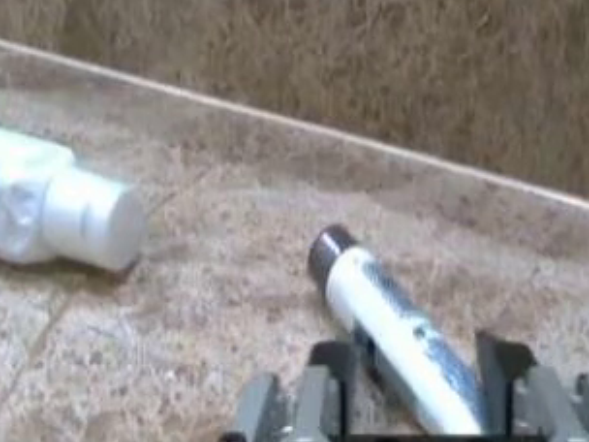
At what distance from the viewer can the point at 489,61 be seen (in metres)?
0.311

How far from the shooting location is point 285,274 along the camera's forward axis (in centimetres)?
27.3

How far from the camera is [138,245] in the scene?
0.879 feet

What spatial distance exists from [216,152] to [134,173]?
0.138ft

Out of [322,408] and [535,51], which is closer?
[322,408]

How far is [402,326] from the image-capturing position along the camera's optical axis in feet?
0.712

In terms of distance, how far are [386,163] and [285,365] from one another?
13.2 centimetres

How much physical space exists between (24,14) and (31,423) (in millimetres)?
279

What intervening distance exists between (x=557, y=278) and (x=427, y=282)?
6.0 centimetres

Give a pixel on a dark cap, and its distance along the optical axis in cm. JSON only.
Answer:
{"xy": [330, 251], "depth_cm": 25.3}

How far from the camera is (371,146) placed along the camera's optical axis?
1.154ft

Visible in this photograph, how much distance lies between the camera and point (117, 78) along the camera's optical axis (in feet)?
1.357

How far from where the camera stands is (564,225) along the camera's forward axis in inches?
11.78

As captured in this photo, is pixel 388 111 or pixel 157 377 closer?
pixel 157 377

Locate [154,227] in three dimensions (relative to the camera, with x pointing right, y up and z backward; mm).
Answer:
(-62, -2, -296)

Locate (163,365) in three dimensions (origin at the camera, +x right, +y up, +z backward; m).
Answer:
(-0.045, -0.038, -0.235)

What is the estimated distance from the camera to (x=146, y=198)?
0.315 m

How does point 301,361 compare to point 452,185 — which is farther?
point 452,185

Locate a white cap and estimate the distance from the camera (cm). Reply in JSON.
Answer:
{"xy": [97, 220], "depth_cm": 25.2}
